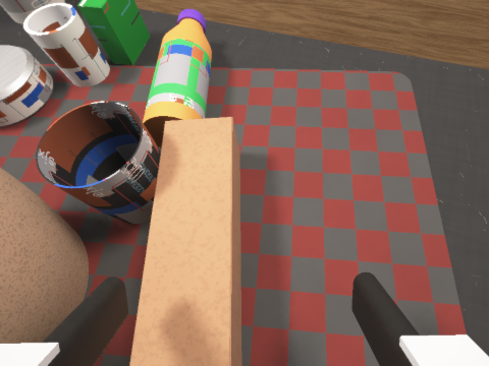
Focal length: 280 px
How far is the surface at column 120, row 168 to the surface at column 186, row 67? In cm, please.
about 10.5 cm
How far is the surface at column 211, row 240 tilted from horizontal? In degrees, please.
about 0 degrees
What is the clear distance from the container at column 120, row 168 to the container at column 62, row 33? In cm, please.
about 11.8 cm
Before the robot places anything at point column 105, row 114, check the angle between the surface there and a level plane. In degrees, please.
about 89 degrees
